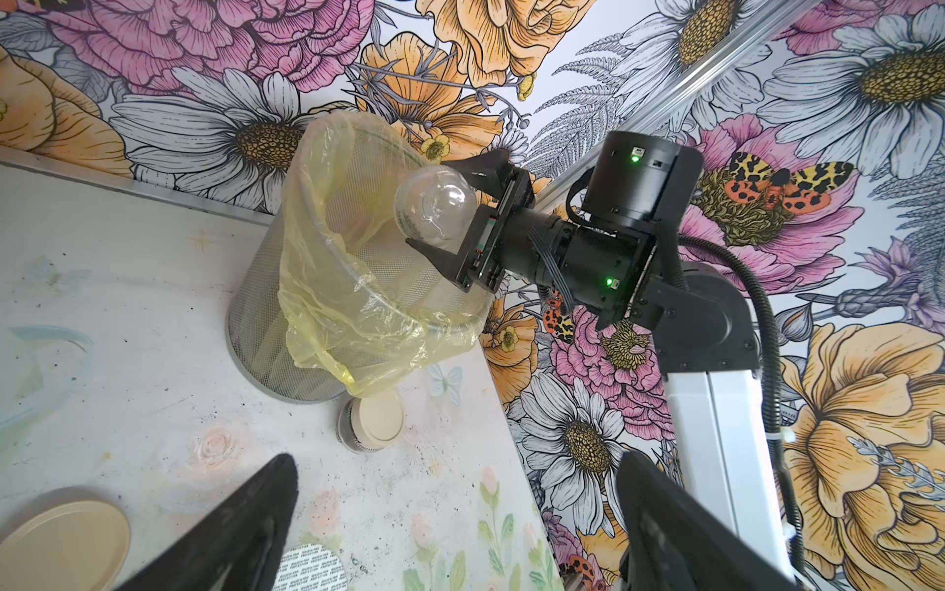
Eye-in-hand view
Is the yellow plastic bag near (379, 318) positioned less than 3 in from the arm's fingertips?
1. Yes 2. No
2. No
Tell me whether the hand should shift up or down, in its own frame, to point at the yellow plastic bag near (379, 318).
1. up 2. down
2. down
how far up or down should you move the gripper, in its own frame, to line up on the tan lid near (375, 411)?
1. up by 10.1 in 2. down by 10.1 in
2. down by 10.1 in
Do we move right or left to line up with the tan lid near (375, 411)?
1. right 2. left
2. left
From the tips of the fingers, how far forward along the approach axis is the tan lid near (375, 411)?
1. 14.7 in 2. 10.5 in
2. 10.5 in
